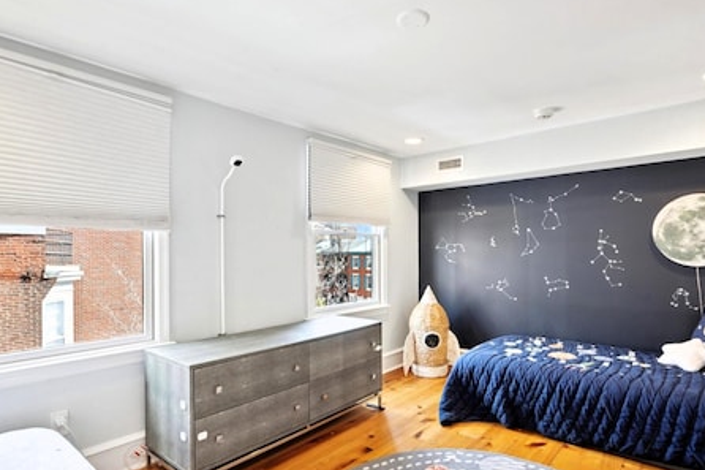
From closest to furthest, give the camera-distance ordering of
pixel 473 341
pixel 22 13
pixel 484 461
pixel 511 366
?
1. pixel 22 13
2. pixel 484 461
3. pixel 511 366
4. pixel 473 341

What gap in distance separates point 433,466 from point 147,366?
1801 mm

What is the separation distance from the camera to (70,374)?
2.14 metres

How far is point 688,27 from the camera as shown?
5.98 feet

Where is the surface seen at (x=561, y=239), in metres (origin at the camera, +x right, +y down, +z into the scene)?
(1.94, 0.05, 3.57)

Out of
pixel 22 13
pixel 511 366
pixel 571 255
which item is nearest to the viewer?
pixel 22 13

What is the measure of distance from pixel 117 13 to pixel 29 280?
1427 millimetres

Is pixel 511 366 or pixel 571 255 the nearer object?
pixel 511 366

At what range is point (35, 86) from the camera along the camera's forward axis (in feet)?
6.80

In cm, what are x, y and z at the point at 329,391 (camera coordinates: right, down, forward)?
(-15, 111, 276)

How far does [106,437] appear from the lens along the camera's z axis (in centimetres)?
225

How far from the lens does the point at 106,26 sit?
1922mm

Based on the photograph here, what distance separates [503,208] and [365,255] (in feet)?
4.83

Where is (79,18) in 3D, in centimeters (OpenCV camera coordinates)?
(-121, -96, 186)

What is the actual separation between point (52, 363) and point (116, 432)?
0.55m

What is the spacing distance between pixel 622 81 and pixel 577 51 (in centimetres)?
59

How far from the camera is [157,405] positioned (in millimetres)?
2254

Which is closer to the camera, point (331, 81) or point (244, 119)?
point (331, 81)

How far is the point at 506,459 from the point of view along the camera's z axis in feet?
7.74

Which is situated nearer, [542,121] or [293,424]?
[293,424]

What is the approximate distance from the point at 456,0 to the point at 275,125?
5.97 feet

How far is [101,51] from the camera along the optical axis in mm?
2161

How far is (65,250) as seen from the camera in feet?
7.41
